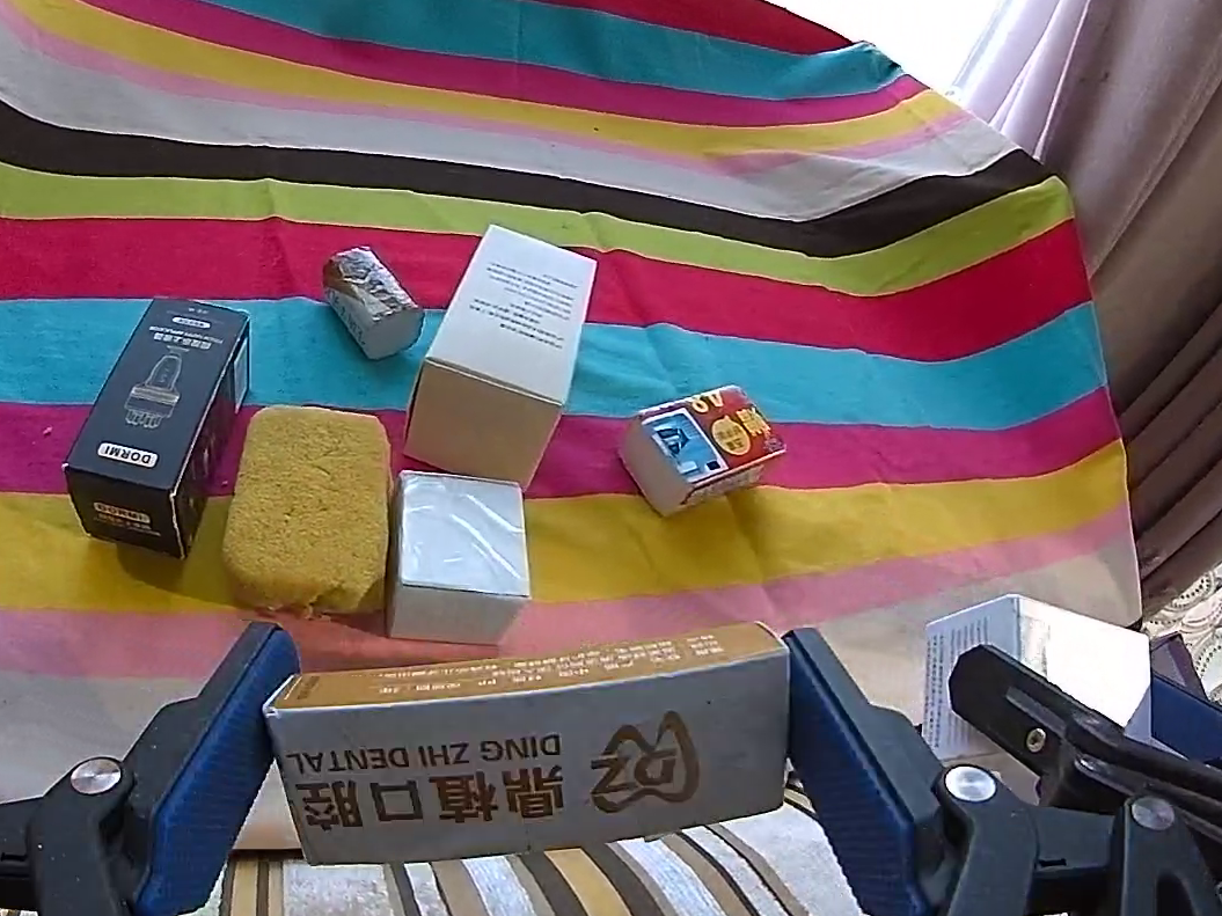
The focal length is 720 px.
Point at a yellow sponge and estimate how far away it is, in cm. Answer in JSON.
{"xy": [308, 514], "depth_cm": 20.6}
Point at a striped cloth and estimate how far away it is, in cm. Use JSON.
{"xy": [31, 111], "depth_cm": 31.8}
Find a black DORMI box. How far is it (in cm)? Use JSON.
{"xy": [140, 461], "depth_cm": 19.0}
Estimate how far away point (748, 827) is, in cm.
18.3
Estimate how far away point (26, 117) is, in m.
0.31
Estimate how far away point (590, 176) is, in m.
0.47
